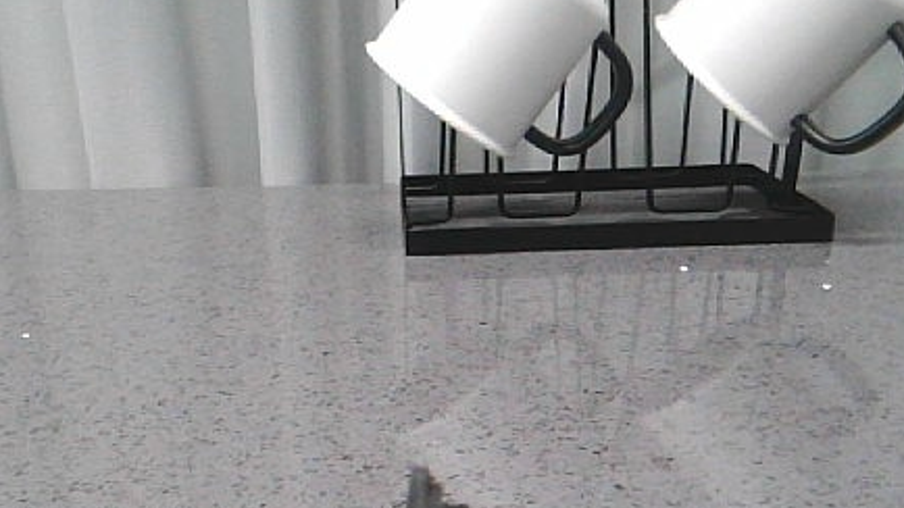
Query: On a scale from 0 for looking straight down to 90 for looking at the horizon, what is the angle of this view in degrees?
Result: 73°
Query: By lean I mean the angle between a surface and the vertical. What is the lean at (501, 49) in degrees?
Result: 4°
